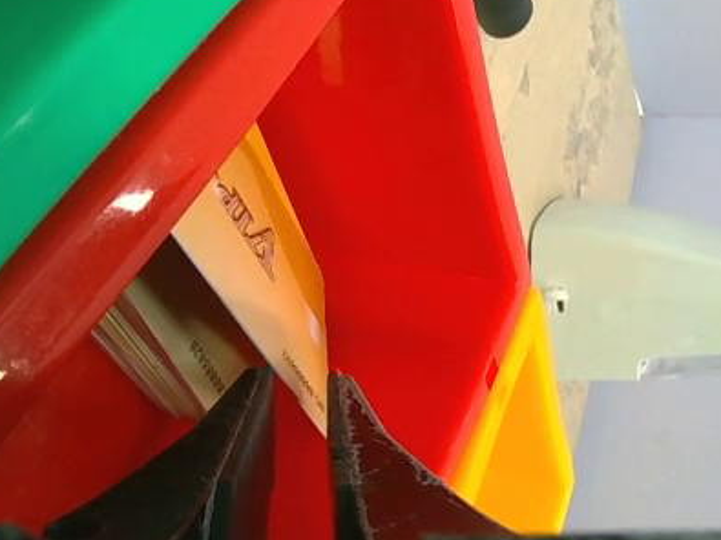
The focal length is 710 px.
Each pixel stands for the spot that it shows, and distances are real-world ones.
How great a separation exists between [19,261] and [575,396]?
61.7 centimetres

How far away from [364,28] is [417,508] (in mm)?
97

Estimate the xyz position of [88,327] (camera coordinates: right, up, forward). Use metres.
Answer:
(-0.027, -0.006, 0.069)

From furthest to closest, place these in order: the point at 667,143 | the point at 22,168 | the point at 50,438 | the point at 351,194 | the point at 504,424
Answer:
the point at 667,143 > the point at 504,424 > the point at 351,194 > the point at 50,438 > the point at 22,168

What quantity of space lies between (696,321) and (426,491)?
384 millimetres

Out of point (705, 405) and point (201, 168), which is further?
point (705, 405)

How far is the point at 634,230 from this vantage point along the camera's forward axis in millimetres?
435

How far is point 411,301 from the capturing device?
0.192 metres

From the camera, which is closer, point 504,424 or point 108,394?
point 108,394

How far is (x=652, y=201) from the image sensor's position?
2.380 feet

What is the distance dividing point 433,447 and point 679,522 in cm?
53.6

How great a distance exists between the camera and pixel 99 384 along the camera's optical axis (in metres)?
0.166

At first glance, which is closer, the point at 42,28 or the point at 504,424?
the point at 42,28

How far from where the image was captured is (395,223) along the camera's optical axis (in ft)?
0.607

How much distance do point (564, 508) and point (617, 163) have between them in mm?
455

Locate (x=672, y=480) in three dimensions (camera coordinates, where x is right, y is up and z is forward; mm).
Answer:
(269, -182, 619)

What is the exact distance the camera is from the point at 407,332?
0.187 meters

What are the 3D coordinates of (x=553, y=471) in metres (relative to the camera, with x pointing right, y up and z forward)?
(0.070, -0.073, 0.258)

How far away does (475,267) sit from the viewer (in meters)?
0.187

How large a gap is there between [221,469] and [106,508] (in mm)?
17

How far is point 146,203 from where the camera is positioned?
0.239 feet

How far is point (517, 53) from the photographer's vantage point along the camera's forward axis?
15.52 inches

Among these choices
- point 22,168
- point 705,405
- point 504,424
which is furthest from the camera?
point 705,405
